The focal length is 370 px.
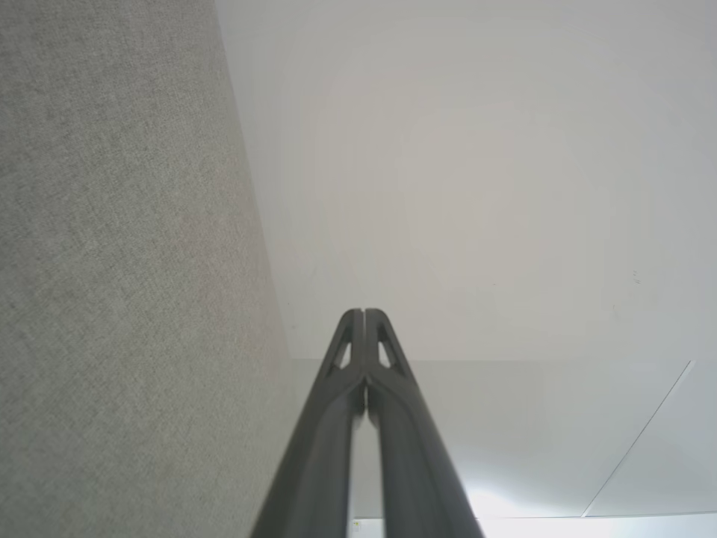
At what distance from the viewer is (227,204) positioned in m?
0.32

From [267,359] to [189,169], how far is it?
8.76 inches

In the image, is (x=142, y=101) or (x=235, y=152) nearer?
(x=142, y=101)

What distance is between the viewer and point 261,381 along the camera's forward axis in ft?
1.24

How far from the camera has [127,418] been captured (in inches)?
7.34

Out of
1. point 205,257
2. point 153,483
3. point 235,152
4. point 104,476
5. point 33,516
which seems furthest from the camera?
point 235,152

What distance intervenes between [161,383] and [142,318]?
1.69 inches

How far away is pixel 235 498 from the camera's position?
0.31 metres

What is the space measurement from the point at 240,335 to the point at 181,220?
0.12 metres

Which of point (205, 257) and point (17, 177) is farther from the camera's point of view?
point (205, 257)

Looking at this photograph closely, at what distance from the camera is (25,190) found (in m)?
0.14

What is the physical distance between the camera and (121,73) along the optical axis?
0.19m

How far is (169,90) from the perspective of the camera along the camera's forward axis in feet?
0.78

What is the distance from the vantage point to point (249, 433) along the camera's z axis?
1.117 feet

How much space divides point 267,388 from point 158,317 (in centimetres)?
20.9

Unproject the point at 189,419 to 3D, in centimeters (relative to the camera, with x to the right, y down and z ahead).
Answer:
(-11.3, 10.1, 24.2)

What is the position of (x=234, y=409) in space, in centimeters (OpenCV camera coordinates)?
(-10.5, 12.0, 30.9)

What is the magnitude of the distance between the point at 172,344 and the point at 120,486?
79 mm

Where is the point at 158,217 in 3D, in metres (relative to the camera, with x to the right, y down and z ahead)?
(-0.117, -0.030, 0.219)

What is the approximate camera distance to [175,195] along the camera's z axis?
23.7cm

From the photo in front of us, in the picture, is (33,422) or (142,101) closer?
(33,422)

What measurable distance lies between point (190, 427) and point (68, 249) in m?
0.14

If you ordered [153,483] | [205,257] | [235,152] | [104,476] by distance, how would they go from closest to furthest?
[104,476]
[153,483]
[205,257]
[235,152]
